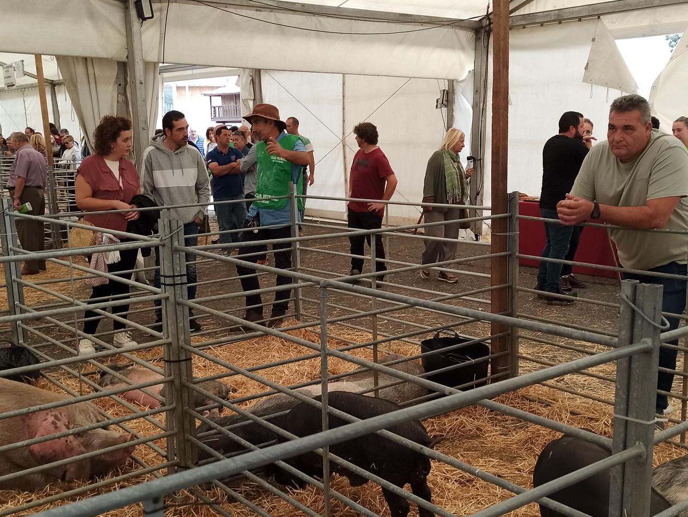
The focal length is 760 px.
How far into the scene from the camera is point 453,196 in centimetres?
850

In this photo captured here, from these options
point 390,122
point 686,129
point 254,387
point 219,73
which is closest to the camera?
point 254,387

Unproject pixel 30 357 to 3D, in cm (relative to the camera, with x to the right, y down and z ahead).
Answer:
(-211, 67, 514)

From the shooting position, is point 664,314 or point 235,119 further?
point 235,119

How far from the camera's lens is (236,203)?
28.2 ft

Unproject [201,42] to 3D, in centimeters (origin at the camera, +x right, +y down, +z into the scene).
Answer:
(-161, -245, 885)

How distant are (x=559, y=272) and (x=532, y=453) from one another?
353cm

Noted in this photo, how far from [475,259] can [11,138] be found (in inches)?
350

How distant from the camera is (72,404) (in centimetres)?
381

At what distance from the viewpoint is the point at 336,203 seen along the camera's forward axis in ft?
50.7

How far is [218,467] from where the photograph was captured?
1.20 meters

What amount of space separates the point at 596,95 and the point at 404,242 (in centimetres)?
358

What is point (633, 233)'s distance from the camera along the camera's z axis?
4239 millimetres

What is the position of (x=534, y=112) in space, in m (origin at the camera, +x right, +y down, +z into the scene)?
(2.83, -2.17, 11.47)

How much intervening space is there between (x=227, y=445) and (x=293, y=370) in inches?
73.4

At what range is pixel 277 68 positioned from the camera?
31.6ft

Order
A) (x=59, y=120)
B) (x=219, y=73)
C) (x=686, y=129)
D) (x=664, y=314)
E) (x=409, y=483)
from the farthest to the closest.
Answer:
(x=59, y=120) > (x=219, y=73) > (x=686, y=129) > (x=409, y=483) > (x=664, y=314)

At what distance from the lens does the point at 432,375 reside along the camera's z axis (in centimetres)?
497

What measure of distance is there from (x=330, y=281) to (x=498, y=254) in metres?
2.48

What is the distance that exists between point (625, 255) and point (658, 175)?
23.2 inches

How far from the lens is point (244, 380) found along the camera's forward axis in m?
5.71

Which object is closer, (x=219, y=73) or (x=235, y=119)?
(x=219, y=73)
